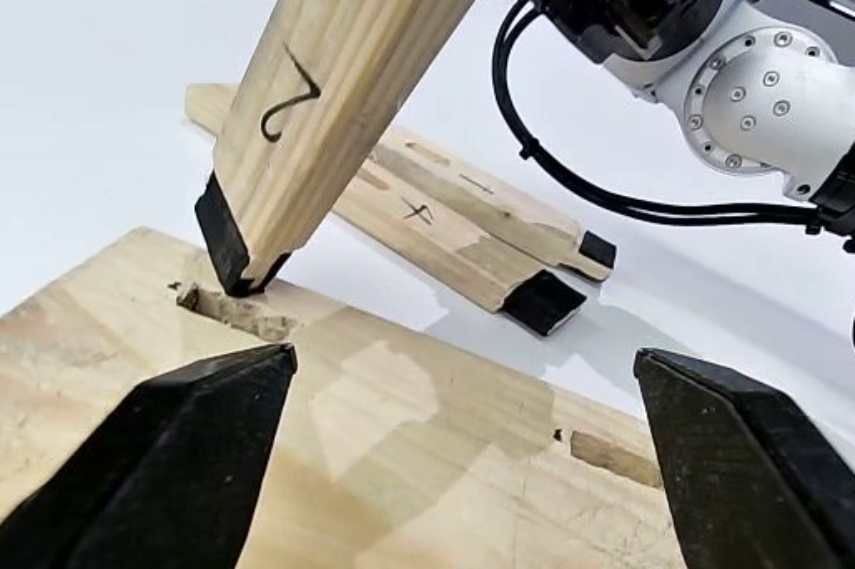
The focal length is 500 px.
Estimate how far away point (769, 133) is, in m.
0.220
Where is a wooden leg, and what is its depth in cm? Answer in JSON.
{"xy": [371, 0], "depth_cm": 13.3}
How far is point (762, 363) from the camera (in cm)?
31.5
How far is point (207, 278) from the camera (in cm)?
18.3
